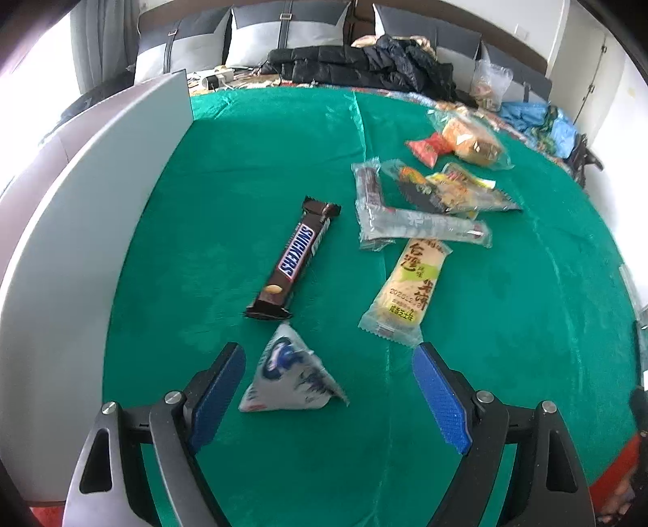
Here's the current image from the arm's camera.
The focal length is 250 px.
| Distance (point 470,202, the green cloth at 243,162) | 242 mm |
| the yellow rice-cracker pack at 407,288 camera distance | 160 mm |
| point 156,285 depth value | 162 mm |
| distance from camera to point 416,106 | 414 mm |
